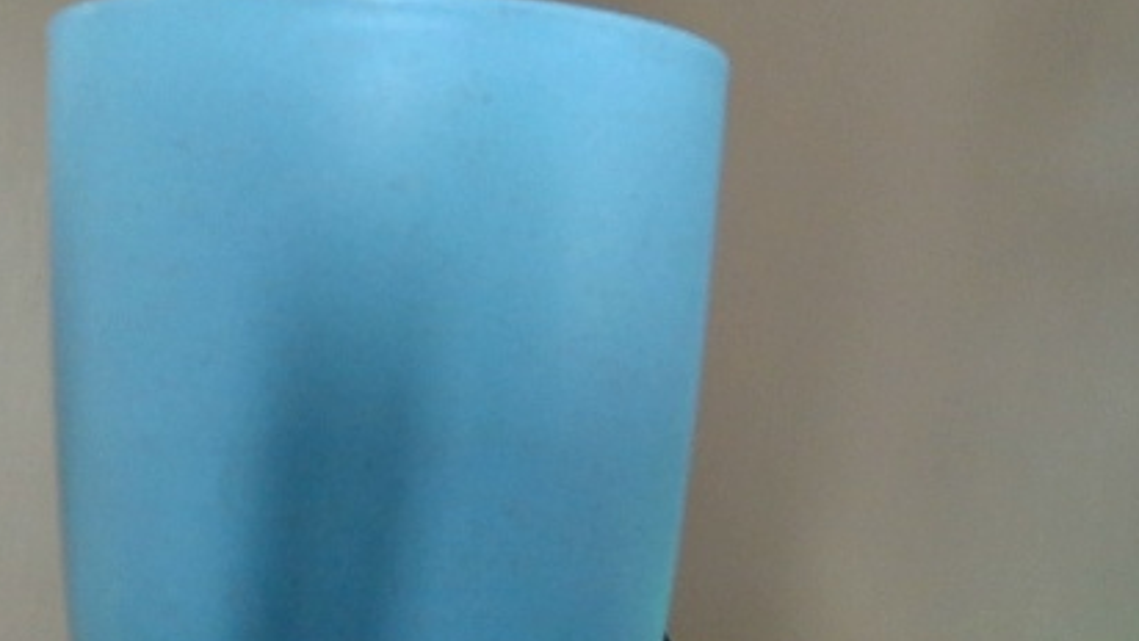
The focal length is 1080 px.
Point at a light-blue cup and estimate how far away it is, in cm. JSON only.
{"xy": [382, 233], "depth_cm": 8.4}
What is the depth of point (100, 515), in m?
0.097
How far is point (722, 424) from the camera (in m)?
0.506
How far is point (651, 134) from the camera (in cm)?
9.4
